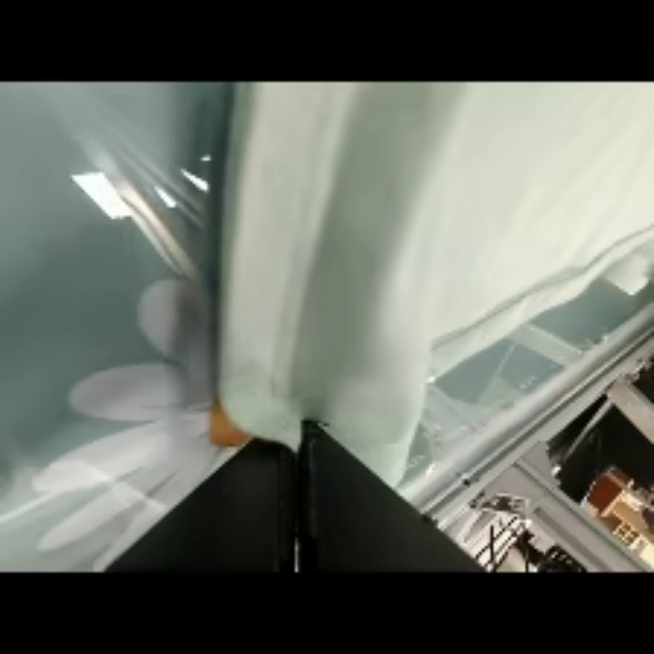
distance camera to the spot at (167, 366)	13.7 cm
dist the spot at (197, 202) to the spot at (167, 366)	3.6 cm
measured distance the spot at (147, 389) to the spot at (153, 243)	3.5 cm
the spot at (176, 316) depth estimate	13.0 cm
